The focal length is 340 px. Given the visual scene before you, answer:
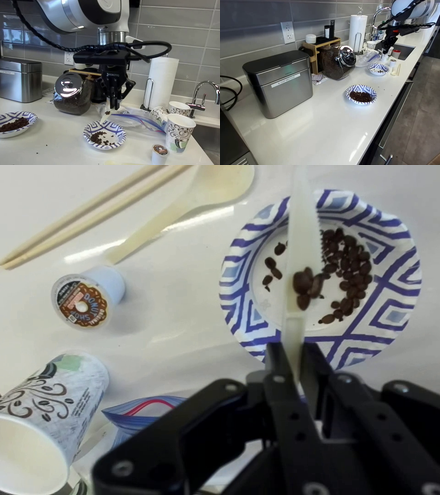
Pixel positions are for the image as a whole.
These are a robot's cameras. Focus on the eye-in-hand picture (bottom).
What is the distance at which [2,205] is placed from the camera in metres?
0.287

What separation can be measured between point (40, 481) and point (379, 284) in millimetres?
327

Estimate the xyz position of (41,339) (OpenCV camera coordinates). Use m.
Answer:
(-0.182, 0.010, 0.348)

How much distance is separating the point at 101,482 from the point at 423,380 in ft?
1.089

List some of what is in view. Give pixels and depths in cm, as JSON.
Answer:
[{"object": "sparser bowl", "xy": [394, 272], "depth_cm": 25.3}, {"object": "plastic knife", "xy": [304, 239], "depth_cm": 14.9}]

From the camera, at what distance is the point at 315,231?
14.7 cm

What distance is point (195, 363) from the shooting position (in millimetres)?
342

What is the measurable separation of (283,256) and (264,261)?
0.053ft

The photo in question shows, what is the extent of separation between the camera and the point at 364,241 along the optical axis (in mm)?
260

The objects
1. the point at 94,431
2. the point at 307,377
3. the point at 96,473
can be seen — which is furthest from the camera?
the point at 94,431

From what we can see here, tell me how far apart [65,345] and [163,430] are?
11.35 inches

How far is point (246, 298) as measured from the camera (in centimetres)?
28.5

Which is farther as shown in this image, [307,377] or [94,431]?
[94,431]

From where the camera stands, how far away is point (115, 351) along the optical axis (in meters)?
0.346

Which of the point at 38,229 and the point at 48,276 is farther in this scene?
the point at 48,276

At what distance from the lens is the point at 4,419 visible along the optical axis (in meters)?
0.247

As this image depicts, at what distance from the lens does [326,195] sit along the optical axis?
22.3 cm

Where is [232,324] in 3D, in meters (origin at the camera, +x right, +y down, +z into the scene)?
(0.011, -0.005, 0.274)
